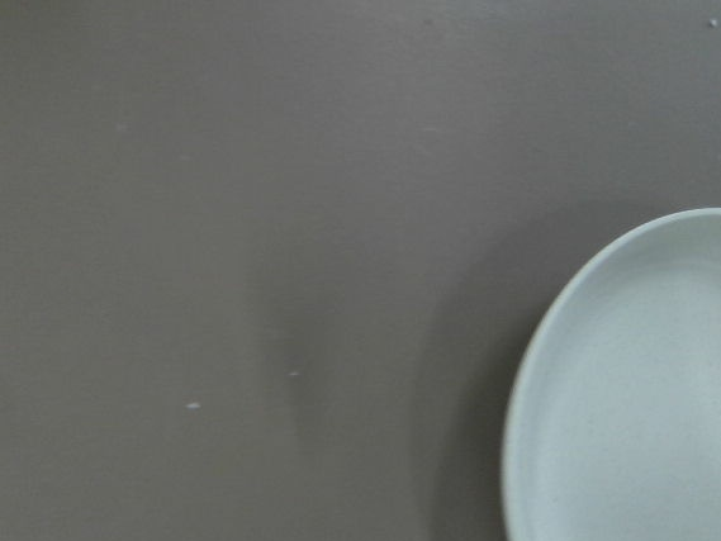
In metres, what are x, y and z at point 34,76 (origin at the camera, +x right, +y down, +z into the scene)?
(-0.110, -0.066, 0.199)

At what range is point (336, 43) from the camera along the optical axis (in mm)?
231

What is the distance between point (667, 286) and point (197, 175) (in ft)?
0.627

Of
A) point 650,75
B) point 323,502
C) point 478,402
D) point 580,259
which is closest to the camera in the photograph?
point 323,502

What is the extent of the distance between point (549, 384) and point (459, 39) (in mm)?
143

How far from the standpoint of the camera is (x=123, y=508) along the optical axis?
0.187m

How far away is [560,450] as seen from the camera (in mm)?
224

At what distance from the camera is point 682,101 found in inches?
10.82

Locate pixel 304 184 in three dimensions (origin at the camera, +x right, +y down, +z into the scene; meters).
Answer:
(-0.021, -0.032, 0.220)

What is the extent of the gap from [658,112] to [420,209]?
0.415 feet

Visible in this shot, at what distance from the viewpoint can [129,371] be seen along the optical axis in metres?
0.193

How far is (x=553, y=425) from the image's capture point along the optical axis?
0.734ft

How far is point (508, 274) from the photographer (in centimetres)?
23.8

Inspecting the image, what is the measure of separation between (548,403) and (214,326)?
12.7cm

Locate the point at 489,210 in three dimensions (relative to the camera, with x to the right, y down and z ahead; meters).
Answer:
(0.052, -0.024, 0.240)

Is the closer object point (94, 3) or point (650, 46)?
point (94, 3)

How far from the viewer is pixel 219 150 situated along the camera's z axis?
0.212m

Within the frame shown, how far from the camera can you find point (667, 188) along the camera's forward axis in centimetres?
26.6

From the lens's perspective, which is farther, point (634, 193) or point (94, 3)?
point (634, 193)

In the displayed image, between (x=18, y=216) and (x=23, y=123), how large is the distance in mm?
32

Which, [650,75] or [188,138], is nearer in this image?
[188,138]

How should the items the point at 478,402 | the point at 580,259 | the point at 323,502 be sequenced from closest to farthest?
the point at 323,502 → the point at 478,402 → the point at 580,259

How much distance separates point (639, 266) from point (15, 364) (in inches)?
8.99
